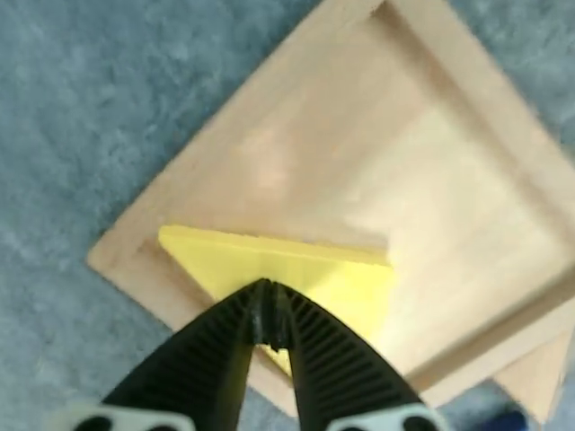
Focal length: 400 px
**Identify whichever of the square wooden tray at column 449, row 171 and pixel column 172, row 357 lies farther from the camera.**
the square wooden tray at column 449, row 171

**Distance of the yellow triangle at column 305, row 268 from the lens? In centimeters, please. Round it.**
about 12 cm

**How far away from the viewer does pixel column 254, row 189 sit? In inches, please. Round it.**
about 5 in

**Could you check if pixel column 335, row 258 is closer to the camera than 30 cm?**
yes

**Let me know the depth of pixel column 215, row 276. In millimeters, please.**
about 124 mm

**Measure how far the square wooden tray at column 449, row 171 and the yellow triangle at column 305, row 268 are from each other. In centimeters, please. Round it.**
about 5 cm

